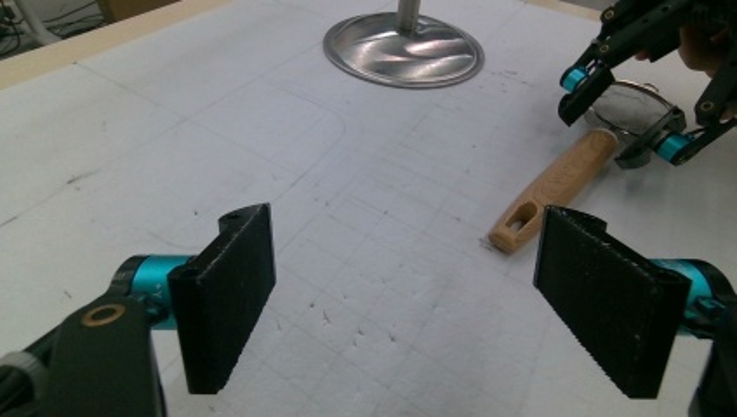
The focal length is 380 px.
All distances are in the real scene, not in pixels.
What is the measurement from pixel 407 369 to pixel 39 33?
1.89m

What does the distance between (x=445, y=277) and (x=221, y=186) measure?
5.32 inches

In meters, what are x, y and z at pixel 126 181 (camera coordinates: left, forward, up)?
(0.139, 0.215, 0.016)

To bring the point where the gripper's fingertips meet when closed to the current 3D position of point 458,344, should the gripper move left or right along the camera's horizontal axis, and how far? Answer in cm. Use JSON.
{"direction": "right", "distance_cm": 2.9}

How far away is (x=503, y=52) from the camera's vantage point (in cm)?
36.3

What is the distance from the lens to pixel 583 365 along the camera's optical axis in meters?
0.16

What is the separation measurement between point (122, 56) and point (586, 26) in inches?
18.58

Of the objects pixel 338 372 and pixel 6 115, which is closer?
pixel 338 372

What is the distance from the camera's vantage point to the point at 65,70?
11.44 inches

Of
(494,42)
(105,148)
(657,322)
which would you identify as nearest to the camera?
(657,322)

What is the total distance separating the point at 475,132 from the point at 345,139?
9.4 centimetres

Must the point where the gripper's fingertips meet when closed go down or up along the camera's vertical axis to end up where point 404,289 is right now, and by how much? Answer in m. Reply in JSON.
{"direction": "down", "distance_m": 0.031}

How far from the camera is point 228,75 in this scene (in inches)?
11.88

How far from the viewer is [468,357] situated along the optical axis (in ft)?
0.53

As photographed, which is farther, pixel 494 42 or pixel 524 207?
pixel 494 42

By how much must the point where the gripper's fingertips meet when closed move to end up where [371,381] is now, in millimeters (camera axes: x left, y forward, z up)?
(9, 37, -62)

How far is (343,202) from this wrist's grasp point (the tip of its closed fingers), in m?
0.11

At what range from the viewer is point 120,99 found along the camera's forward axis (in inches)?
10.62

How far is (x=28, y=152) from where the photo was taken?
0.23 metres

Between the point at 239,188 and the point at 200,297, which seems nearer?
the point at 200,297

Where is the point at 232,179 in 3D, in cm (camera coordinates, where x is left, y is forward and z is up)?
(8.0, 22.2, 1.7)

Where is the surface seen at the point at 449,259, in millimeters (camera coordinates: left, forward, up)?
(-41, 194, -26)

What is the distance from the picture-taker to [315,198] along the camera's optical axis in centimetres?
21.6

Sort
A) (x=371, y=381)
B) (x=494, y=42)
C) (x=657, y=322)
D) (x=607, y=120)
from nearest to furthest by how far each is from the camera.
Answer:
1. (x=657, y=322)
2. (x=371, y=381)
3. (x=607, y=120)
4. (x=494, y=42)

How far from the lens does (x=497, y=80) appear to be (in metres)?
0.33

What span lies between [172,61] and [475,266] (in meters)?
0.29

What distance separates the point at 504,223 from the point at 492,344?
6.4 centimetres
